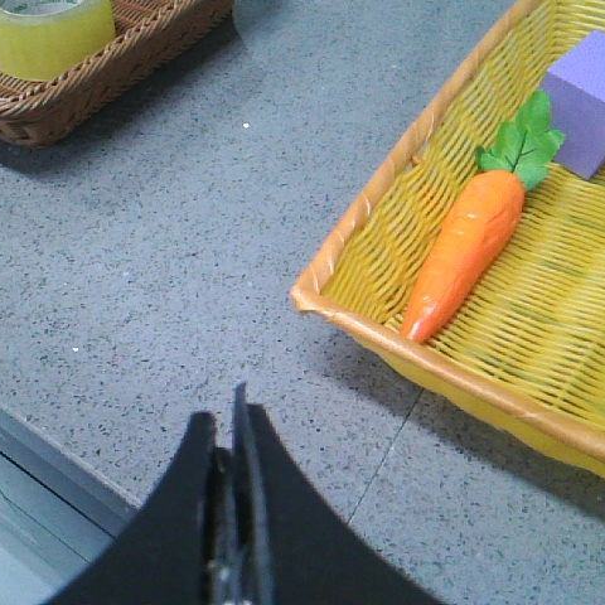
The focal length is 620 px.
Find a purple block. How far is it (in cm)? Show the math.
Position in the image: (590, 82)
Opposite edges: (582, 39), (582, 177)
Size in the image = 177 − 39 = 138 px
Real size ≈ 8.9 cm
Depth = focal length × real size ÷ size in the image = 620 × 8.9 ÷ 138 = 40.0 cm
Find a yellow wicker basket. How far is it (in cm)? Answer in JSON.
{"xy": [386, 342], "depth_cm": 27.5}
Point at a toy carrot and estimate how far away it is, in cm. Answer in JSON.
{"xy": [468, 246], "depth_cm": 35.3}
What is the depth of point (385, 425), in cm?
32.5
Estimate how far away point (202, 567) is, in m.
0.068
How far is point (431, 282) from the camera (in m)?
0.343
